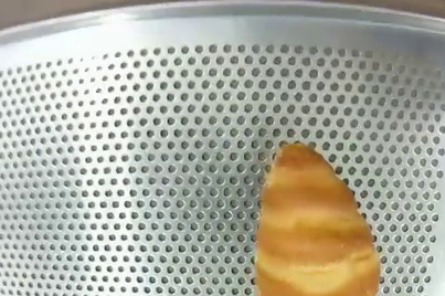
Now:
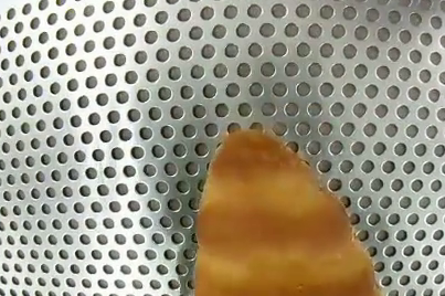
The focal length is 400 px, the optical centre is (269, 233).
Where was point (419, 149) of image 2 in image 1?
[390, 172]
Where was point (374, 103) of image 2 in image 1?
[363, 140]
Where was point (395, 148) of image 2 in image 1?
[375, 172]
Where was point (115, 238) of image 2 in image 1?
[184, 225]
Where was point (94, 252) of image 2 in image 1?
[166, 236]
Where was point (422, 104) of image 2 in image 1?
[394, 141]
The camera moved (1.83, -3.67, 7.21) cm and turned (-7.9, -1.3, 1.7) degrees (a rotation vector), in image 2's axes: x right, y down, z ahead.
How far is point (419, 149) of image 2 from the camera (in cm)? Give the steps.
Match in image 1: (390, 172)
Lens distortion: too large to triangulate
Estimated depth: about 14.2 cm
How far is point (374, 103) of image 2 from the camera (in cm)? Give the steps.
Match in image 1: (363, 140)
Lens distortion: too large to triangulate
Estimated depth: about 13.5 cm
